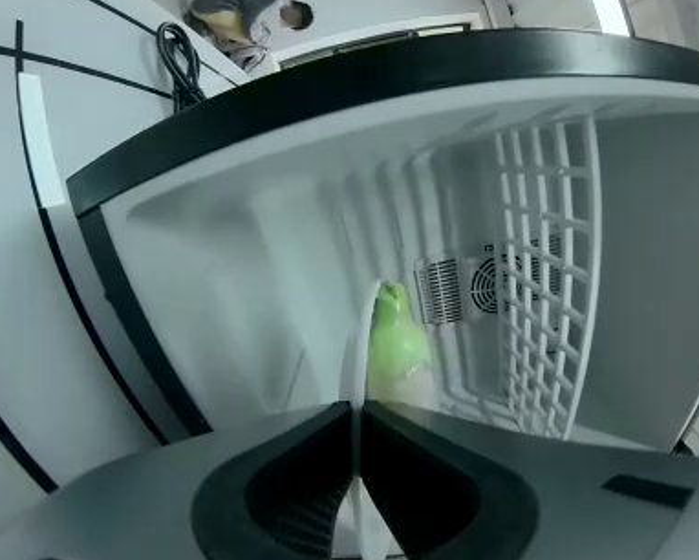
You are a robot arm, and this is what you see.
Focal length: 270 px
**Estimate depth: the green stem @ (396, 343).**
12.8cm

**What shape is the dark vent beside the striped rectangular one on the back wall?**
It is round, made of concentric rings.

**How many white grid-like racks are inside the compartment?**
There is one white grid-like rack.

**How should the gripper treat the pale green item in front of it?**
Hold it gently, since squeezing too hard could bruise or dent it.

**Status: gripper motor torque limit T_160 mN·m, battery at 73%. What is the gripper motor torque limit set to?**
T_160 mN·m

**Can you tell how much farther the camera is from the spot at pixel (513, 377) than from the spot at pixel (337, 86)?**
24.5cm

